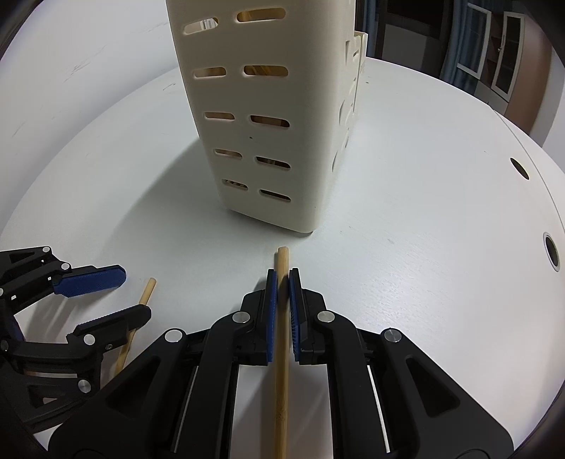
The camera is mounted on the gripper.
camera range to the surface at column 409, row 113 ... 0.276 m.
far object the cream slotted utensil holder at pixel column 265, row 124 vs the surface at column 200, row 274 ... The surface at column 200, row 274.
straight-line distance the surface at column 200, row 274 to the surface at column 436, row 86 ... 0.742 m.
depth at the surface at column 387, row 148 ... 0.213 m.
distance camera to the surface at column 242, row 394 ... 0.092 m.
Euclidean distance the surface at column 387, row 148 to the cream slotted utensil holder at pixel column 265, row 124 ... 0.179 m.
